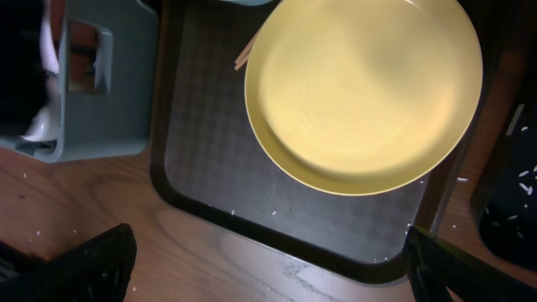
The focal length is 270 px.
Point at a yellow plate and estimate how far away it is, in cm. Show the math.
Position in the image: (364, 70)
Edges: (246, 97), (478, 97)
Size in the image = 478 - 246 = 232 px
Physical size ≈ 18.4 cm
Depth = focal length × physical size / size in the image = 270 × 18.4 / 232 = 21.4 cm
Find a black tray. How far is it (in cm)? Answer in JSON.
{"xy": [216, 179], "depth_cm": 30.3}
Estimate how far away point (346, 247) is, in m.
0.262
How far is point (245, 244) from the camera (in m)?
0.303
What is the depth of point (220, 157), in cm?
29.8
